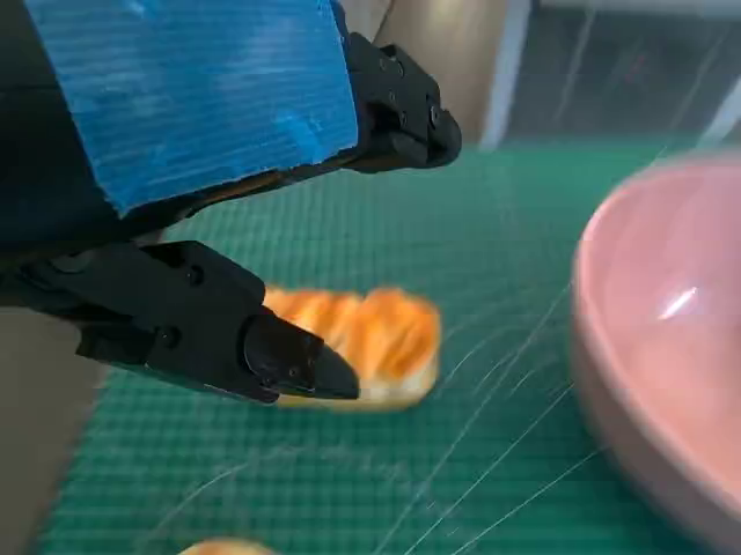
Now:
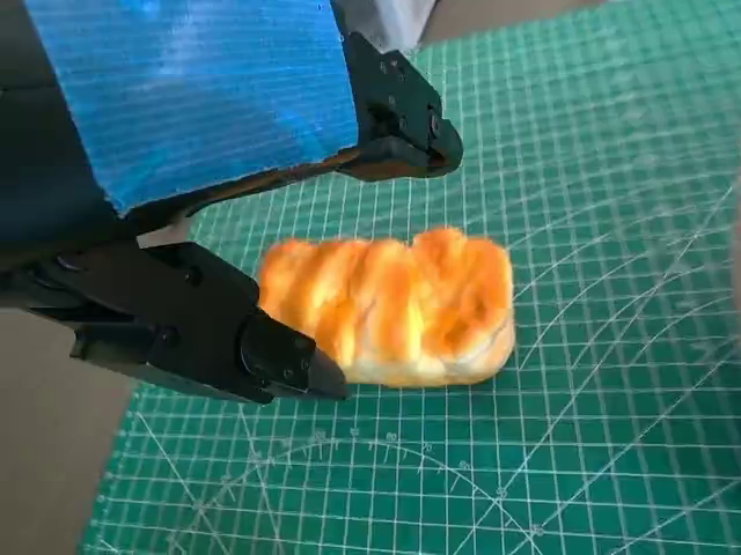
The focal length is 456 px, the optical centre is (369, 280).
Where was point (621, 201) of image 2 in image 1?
[500, 290]
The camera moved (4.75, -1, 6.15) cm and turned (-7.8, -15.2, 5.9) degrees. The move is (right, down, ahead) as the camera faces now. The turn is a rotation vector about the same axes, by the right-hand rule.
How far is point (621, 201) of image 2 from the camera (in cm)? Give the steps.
Same point in image 1: (500, 290)
Lens distortion: small
With the camera's turn undone = (500, 290) rotated by (7.8, 15.2, -5.9) degrees = (644, 203)
Shift in x = 644 - 621 = 23 px
Pixels from centre = 644 - 369 = 275 px
Depth = (focal length * move right - pixels from centre * move ahead) / shift = (456 * 4.75 - 275 * 6.15) / 23 = (2166 - 1691.25) / 23 = 474.75 / 23 = 20.6 cm
